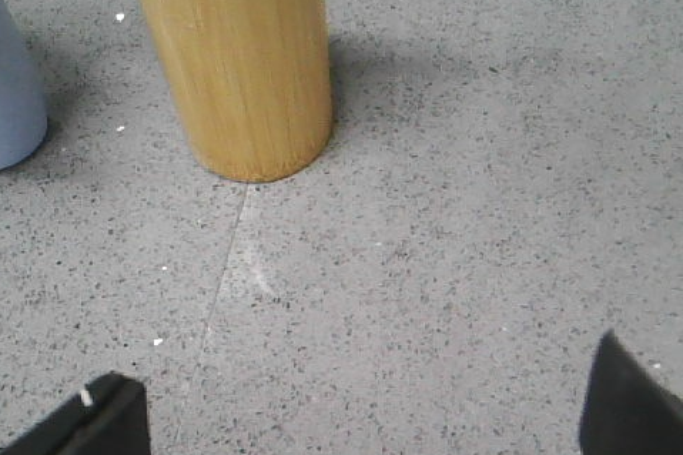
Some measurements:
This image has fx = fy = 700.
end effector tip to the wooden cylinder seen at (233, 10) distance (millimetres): 202
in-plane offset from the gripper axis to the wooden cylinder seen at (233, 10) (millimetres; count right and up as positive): (-49, 53)
